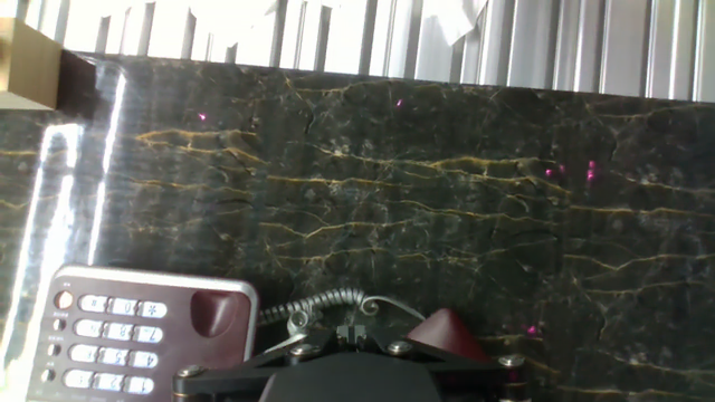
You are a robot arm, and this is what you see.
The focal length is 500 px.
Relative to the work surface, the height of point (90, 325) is forty-five millimetres.
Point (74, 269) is thirty-nine millimetres above the work surface.
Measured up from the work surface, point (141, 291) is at forty-two millimetres.
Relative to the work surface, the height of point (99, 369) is forty-eight millimetres.
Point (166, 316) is forty-four millimetres above the work surface.
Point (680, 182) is zero millimetres above the work surface.
